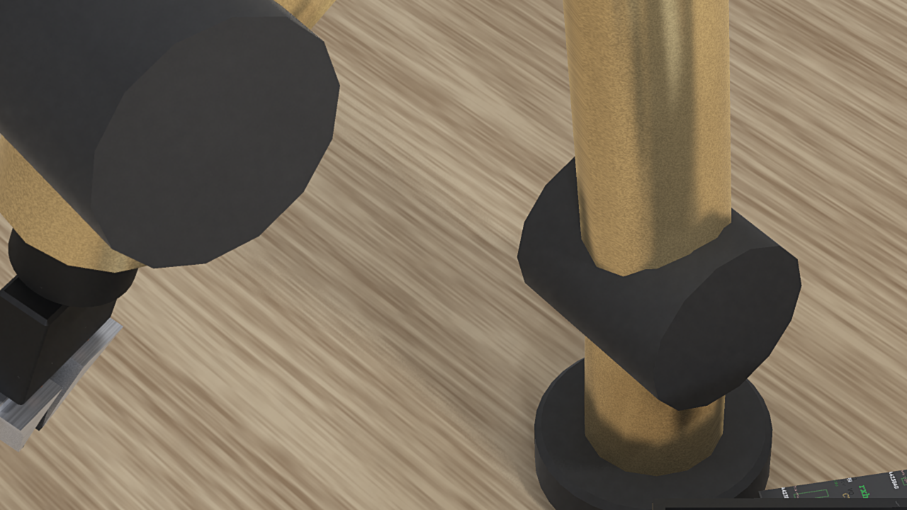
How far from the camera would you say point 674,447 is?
4.271 feet

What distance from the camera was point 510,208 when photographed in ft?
5.026

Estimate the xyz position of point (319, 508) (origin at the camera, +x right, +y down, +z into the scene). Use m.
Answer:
(-0.077, 0.147, 1.353)

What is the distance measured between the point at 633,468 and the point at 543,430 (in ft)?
0.196

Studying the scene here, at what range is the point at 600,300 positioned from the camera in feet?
4.012

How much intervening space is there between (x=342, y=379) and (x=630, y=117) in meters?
0.365

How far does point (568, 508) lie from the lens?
1326mm

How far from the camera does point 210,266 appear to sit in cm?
150.3

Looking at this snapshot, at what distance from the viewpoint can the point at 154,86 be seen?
790mm

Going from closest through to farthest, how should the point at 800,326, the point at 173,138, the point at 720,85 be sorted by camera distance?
the point at 173,138
the point at 720,85
the point at 800,326

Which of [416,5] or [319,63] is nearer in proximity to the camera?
[319,63]

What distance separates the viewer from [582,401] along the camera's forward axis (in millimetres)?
1359

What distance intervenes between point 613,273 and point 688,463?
154 millimetres

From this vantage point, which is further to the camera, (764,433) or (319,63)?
(764,433)

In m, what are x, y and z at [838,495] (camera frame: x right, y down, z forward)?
(0.208, 0.130, 1.259)

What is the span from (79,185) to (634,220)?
1.422 ft

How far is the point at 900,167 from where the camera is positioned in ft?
5.075

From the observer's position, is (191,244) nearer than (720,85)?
Yes

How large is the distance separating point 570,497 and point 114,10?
58.9cm

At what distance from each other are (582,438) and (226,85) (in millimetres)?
573

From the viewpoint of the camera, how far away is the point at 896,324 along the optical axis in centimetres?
144.3

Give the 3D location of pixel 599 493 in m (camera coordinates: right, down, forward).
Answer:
(0.082, 0.134, 1.308)

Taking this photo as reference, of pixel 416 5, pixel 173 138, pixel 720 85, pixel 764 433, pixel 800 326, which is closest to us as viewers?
pixel 173 138
